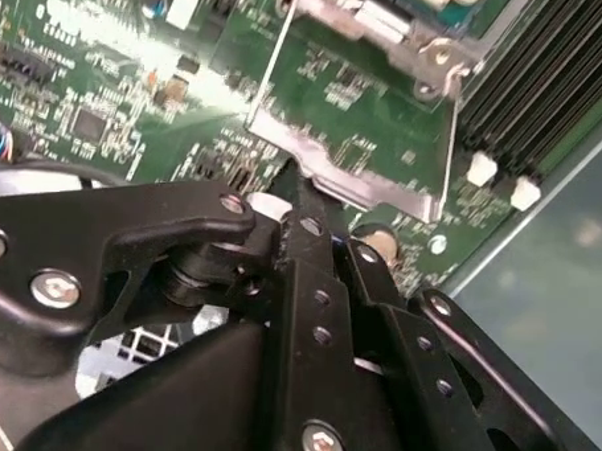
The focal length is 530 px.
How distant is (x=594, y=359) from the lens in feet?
0.86

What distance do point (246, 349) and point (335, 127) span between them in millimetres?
129

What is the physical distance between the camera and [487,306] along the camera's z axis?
22.9 centimetres

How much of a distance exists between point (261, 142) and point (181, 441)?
0.486 ft

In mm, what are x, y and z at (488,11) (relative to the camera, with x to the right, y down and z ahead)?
(60, -69, 170)

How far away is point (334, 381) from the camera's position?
74 mm

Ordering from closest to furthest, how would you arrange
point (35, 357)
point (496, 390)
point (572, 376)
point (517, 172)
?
point (35, 357) < point (496, 390) < point (517, 172) < point (572, 376)

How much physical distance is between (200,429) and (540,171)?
0.17m

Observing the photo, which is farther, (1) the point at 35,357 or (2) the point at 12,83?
(2) the point at 12,83

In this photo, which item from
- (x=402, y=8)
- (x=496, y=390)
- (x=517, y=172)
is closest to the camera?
(x=496, y=390)

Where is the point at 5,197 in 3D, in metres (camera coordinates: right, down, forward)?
(-0.045, -0.004, 0.077)

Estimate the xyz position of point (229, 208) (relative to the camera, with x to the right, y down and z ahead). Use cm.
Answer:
(-1.6, -0.4, 11.5)

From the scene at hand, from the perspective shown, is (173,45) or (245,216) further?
(173,45)

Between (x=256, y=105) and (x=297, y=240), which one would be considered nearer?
(x=297, y=240)

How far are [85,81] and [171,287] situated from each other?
0.11m

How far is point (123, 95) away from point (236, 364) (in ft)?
0.46

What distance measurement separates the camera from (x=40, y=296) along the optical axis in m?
0.06

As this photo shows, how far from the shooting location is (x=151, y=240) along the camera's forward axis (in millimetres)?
91

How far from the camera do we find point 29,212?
0.253ft

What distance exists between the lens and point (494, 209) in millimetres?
217

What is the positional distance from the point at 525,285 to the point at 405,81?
0.333 ft

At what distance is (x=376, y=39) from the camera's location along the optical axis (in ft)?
0.57

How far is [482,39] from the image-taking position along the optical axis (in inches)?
6.89
